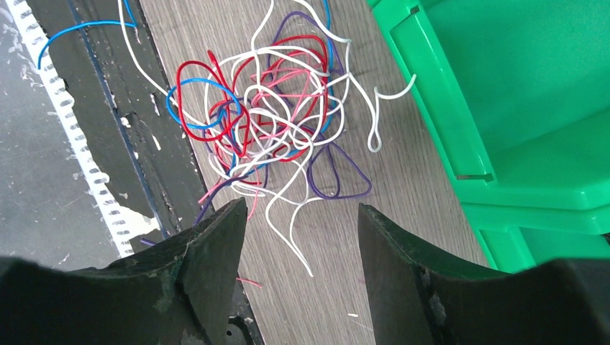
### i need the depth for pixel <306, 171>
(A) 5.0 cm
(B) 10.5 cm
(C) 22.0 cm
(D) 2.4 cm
C

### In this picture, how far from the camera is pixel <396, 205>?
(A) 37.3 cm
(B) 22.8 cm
B

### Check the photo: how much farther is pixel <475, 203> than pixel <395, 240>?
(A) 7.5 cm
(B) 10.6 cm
A

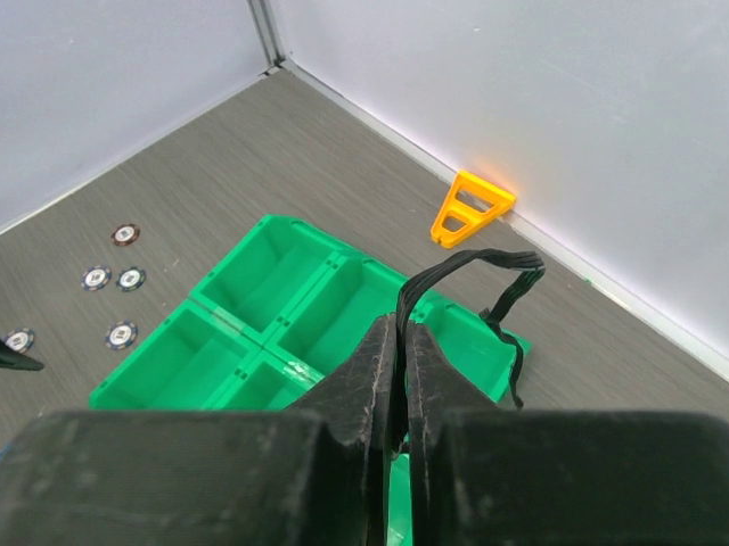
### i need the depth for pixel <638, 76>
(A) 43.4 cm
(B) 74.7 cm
A

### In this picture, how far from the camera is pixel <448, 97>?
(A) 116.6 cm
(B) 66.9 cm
B

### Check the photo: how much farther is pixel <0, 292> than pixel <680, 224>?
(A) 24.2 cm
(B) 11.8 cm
A

